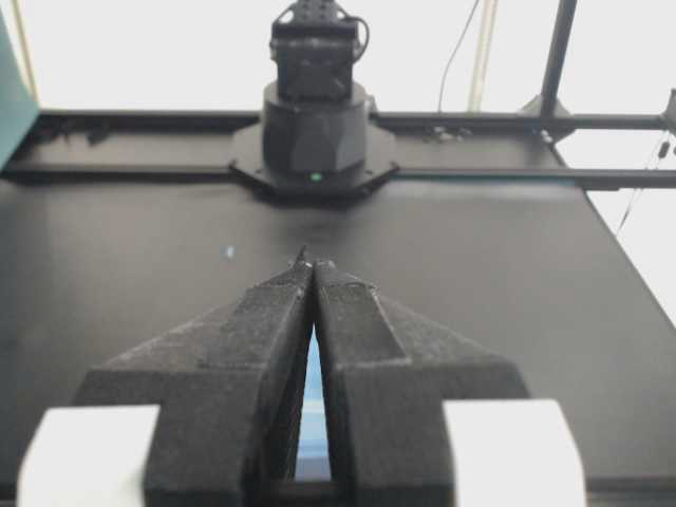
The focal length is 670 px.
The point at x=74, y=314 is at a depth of 58 centimeters.
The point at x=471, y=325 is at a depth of 58 centimeters.
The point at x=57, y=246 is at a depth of 67 centimeters.
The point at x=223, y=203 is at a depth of 76 centimeters.
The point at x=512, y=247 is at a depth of 69 centimeters.
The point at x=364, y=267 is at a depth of 65 centimeters.
